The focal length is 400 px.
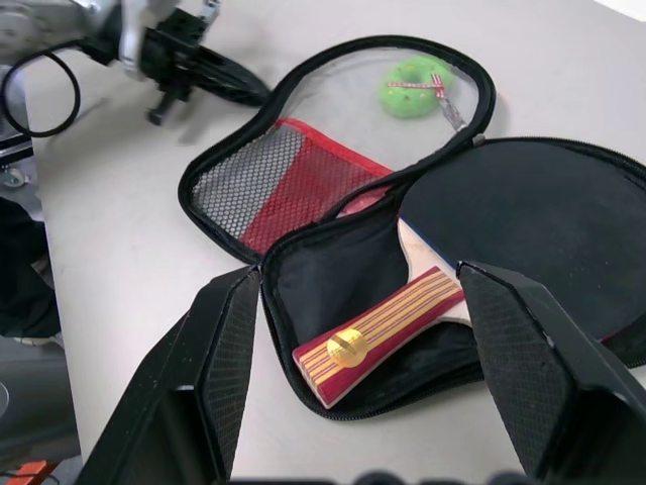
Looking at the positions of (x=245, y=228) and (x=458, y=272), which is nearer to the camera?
(x=458, y=272)

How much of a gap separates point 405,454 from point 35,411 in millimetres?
359

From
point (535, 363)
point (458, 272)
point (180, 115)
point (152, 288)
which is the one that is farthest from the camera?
point (180, 115)

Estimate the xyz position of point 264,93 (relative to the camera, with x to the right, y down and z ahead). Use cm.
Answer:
(-4.8, -13.3, 35.5)

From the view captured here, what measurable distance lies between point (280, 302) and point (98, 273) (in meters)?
0.15

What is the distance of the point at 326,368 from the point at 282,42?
33.9 cm

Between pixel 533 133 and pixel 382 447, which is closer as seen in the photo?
pixel 382 447

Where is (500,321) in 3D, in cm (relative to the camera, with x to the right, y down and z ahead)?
(3.8, 1.7, 8.3)

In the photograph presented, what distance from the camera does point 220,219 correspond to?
0.29 m

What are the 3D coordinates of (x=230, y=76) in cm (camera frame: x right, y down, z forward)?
(-7.7, -14.6, 34.8)

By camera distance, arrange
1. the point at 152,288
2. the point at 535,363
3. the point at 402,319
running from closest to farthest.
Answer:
the point at 535,363, the point at 402,319, the point at 152,288

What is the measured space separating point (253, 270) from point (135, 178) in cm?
28.2

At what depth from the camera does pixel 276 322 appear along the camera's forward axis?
0.23 meters

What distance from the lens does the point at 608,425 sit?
0.193ft

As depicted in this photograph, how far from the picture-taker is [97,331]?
262 millimetres

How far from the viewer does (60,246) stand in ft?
1.00

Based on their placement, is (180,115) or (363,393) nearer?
(363,393)

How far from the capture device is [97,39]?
329 mm

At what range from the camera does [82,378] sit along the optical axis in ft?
0.80

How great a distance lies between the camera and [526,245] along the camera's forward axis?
233mm

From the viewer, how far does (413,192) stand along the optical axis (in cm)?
26.4

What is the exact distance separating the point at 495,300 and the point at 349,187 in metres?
0.22

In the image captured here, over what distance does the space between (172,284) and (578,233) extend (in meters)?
0.26
